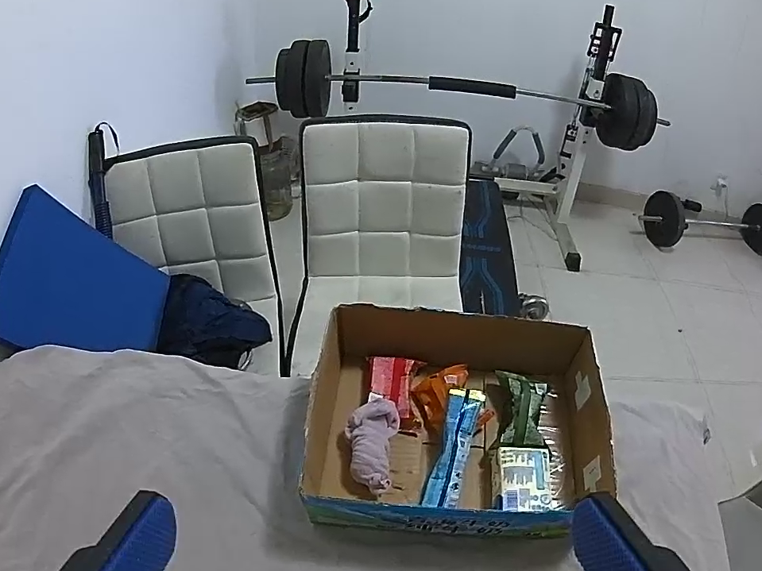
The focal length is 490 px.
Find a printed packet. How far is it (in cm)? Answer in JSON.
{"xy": [524, 472], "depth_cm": 49.1}
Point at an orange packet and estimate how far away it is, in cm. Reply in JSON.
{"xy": [436, 388], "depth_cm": 58.4}
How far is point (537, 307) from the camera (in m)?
1.614
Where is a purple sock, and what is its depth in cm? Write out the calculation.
Location: (373, 444)
Endpoints: (364, 486), (376, 393)
Size in the image = sqrt((376 - 364)^2 + (486 - 393)^2) = 94 px
Physical size: about 10.8 cm
Distance = focal length * physical size / size in the image = 490 * 10.8 / 94 = 56.3 cm
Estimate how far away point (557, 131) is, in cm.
189.3
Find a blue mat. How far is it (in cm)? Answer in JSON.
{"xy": [67, 281], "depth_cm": 76.1}
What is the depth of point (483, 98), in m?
1.822
